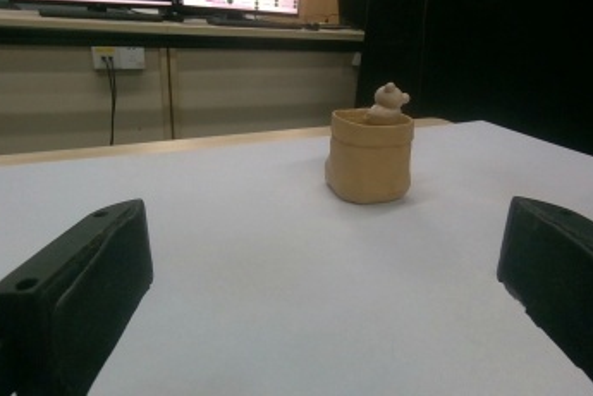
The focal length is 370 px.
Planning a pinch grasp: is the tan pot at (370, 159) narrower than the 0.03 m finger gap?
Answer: No.
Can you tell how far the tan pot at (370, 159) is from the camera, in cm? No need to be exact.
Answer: 33
